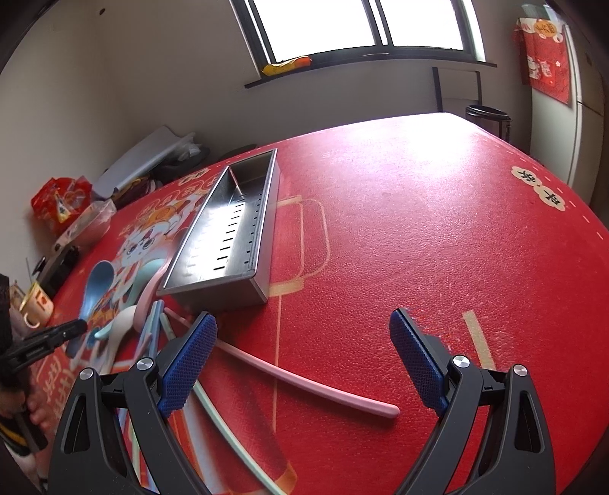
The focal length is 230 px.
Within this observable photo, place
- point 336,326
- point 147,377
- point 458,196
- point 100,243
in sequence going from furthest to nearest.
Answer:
point 100,243 > point 458,196 > point 336,326 > point 147,377

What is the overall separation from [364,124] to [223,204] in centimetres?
38.4

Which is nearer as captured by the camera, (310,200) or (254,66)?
(310,200)

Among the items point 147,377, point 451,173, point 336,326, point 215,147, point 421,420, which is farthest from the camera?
point 215,147

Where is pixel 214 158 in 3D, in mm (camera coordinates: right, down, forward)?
(-508, -561, 1249)

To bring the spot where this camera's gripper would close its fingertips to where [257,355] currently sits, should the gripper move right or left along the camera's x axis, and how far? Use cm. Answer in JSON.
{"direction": "left", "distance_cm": 3.1}

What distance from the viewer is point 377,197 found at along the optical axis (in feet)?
0.830

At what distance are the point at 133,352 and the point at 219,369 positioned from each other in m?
0.118

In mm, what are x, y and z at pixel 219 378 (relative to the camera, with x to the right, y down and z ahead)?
(-59, 91, 147)

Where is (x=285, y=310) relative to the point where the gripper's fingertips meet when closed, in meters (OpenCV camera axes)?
(-0.013, 0.008, 0.050)

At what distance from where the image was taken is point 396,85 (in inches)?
37.79

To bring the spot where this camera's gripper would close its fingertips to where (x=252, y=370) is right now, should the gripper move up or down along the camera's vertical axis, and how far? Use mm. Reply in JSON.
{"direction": "down", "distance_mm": 45}

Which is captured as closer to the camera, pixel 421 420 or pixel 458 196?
pixel 421 420

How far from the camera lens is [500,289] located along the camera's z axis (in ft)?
0.420

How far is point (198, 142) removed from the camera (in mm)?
1175

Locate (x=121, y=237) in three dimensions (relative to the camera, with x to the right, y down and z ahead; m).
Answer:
(-0.422, -0.038, 0.439)

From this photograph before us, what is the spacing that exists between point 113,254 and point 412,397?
54.1cm

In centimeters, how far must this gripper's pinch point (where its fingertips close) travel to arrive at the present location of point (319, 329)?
3.6

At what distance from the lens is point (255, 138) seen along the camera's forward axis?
118.3 cm

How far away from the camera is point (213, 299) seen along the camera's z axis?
18.1 cm

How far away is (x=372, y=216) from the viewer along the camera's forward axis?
0.230 meters

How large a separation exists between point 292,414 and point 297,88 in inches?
51.07

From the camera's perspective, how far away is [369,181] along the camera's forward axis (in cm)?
28.5

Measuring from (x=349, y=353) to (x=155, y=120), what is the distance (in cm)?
154.2

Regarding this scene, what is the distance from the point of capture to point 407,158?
1.003ft

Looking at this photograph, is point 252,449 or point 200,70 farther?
point 200,70

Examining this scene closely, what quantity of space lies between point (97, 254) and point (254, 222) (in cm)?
47.9
